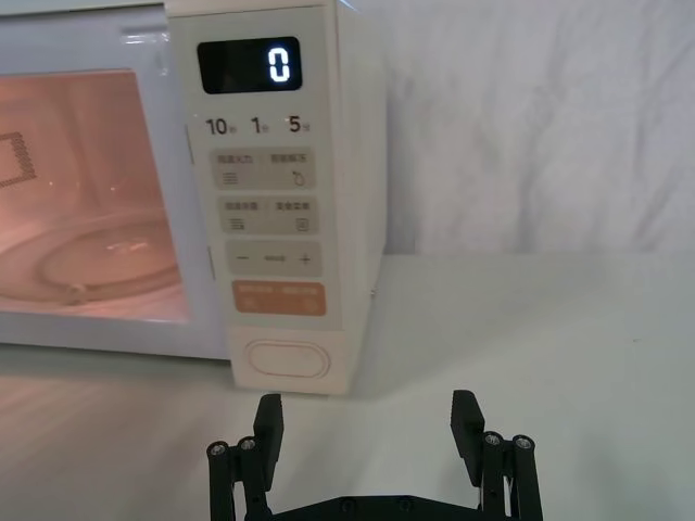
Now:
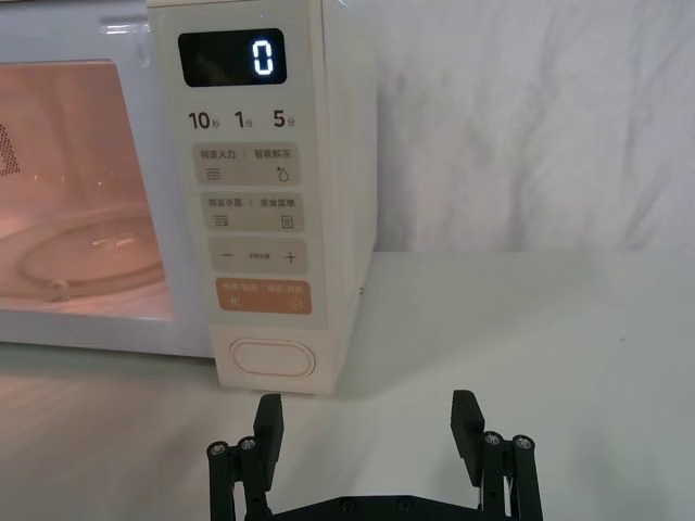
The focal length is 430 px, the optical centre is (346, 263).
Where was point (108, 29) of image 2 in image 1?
[127, 39]
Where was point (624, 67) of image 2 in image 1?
[632, 69]
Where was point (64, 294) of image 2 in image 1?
[81, 298]
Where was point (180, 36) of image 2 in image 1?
[199, 45]
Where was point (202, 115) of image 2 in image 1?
[219, 121]
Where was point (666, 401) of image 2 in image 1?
[679, 401]
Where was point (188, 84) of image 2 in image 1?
[206, 91]
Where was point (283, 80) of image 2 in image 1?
[299, 87]
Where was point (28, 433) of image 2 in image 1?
[49, 433]
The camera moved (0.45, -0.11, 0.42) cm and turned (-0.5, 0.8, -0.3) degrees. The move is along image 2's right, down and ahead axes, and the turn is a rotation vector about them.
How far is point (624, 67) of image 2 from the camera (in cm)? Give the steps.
Same point in image 1: (632, 69)
Lens distortion: small
With the camera's turn undone = (632, 69) rotated by (0.5, -0.8, 0.3) degrees = (626, 68)
Parallax in x = 626 - 624 = 2 px, too small to triangulate
Depth ≈ 49.0 cm
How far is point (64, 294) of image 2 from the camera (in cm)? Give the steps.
Same point in image 1: (81, 298)
Lens distortion: small
With the camera's turn undone = (81, 298) rotated by (0.5, -0.8, 0.3) degrees = (73, 293)
Parallax in x = 73 - 64 = 9 px, too small to triangulate
Depth ≈ 35.4 cm
